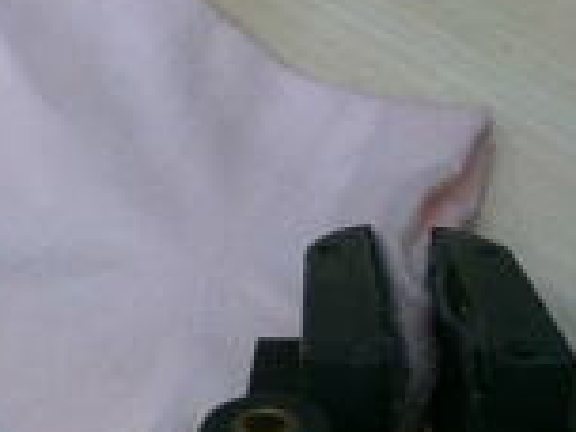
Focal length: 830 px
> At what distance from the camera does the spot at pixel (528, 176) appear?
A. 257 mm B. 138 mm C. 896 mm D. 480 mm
B.
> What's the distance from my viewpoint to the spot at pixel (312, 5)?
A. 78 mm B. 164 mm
B.
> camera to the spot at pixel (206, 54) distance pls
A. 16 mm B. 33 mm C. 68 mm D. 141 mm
D.
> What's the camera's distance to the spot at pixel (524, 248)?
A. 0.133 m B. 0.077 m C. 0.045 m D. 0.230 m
A.
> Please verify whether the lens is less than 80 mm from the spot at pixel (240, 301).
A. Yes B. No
B.
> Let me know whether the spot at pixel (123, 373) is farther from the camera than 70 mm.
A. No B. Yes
B.
